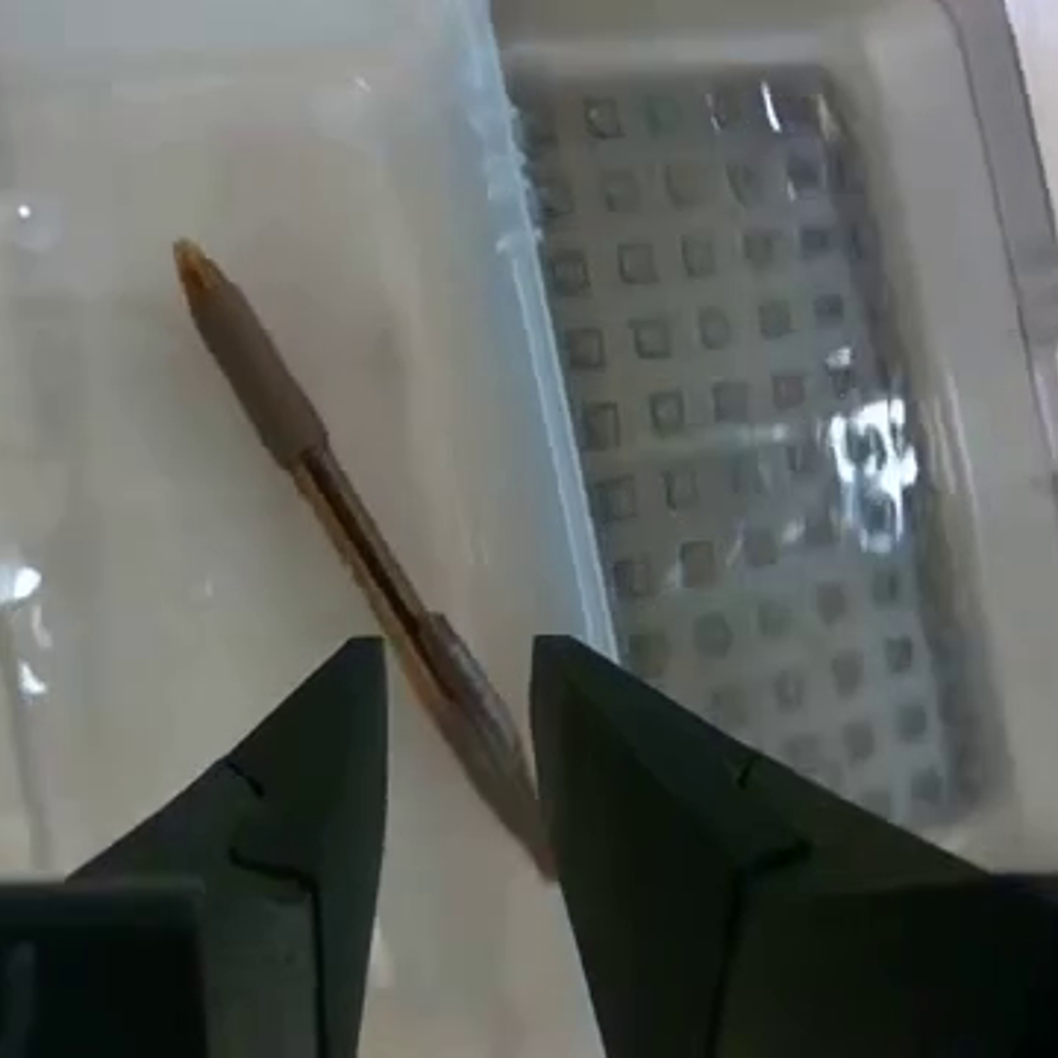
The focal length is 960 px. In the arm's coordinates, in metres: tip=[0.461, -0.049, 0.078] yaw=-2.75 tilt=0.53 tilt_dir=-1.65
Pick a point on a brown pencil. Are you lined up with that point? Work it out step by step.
Brown pencil: at (321, 504)
Going straight down, the gripper lands at: (336, 667)
Error right in the image ~ -0.004 m
Error up in the image ~ 0.033 m
Image right, in the arm's axes = (cos(yaw), sin(yaw)) = (cos(-2.75), sin(-2.75)) = (-0.924, -0.382)
Image up, in the arm's axes = (-sin(yaw), cos(yaw)) = (0.382, -0.924)
Move = error right * image right + error up * image up = -0.004 * (-0.924, -0.382) + 0.033 * (0.382, -0.924) = (0.016, -0.029) m
New position = tip + move = (0.461, -0.049) + (0.016, -0.029) = (0.477, -0.078) m
Length of the move = sqrt(0.016**2 + (-0.029)**2) = 0.033 m
Lined up (within 0.02 m)? 0.033 >= 0.02, so no
